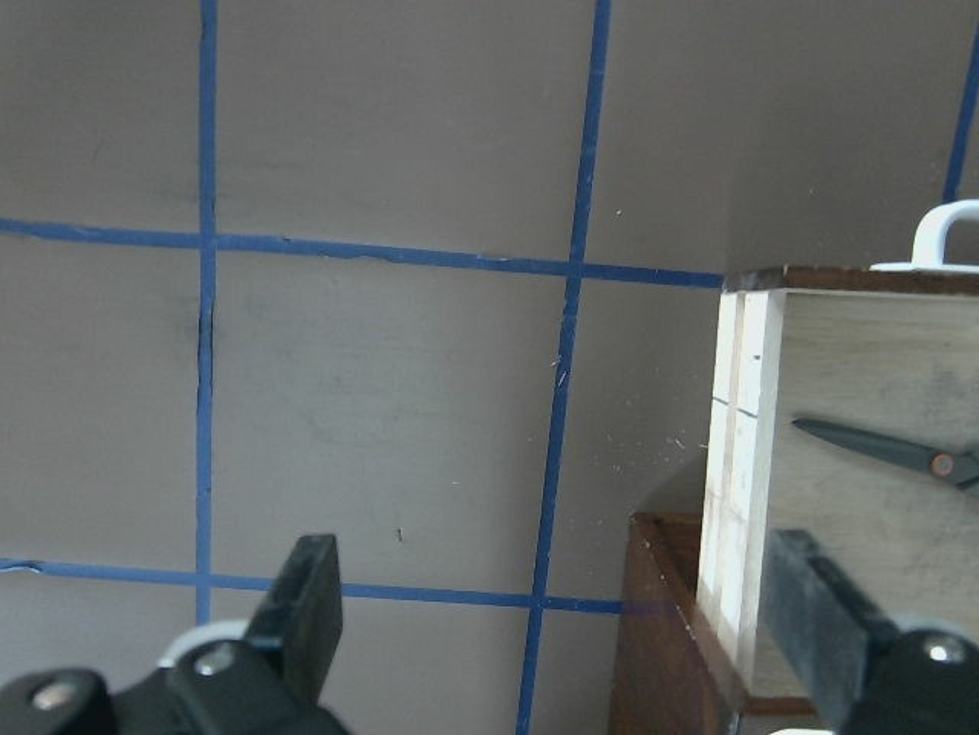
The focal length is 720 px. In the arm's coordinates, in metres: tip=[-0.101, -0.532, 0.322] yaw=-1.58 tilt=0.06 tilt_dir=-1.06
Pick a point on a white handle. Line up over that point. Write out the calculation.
White handle: pixel (933, 230)
Where the gripper would land: (505, 338)
Offset right in the image ~ 0.191 m
Offset up in the image ~ 0.067 m
Image right, in the arm's axes = (cos(yaw), sin(yaw)) = (cos(-1.58), sin(-1.58)) = (-0.009, -1.000)
Image up, in the arm's axes = (-sin(yaw), cos(yaw)) = (1.000, -0.009)
Move = offset right * image right + offset up * image up = 0.191 * (-0.009, -1.000) + 0.067 * (1.000, -0.009) = (0.065, -0.192) m
New position = tip + move = (-0.101, -0.532) + (0.065, -0.192) = (-0.036, -0.724) m
Length of the move = sqrt(0.065**2 + (-0.192)**2) = 0.203 m
Lined up before the move (within 0.02 m)? 0.203 >= 0.02, so no
